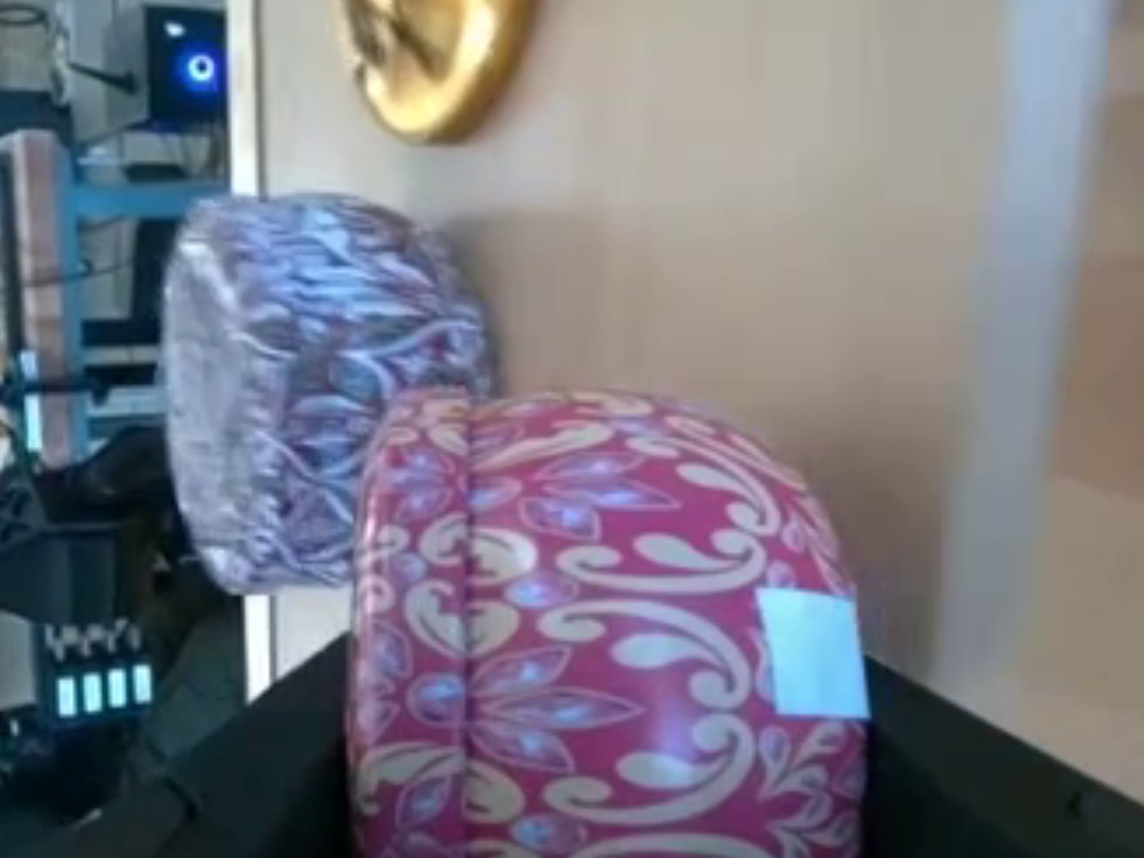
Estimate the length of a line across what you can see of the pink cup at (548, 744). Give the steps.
Physical size ~ 3.7 cm
Edge pixels: (351, 744), (865, 744)
Apparent size = 865 - 351 = 514 px
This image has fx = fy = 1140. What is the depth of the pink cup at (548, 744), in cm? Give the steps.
Distance = focal length * physical size / apparent size = 1140 * 3.7 / 514 = 8.2 cm
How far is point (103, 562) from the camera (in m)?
0.574
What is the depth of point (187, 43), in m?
2.467
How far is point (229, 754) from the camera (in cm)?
7.7
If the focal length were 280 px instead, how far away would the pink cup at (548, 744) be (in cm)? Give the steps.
Distance = focal length * physical size / apparent size = 280 * 3.7 / 514 = 2.0 cm
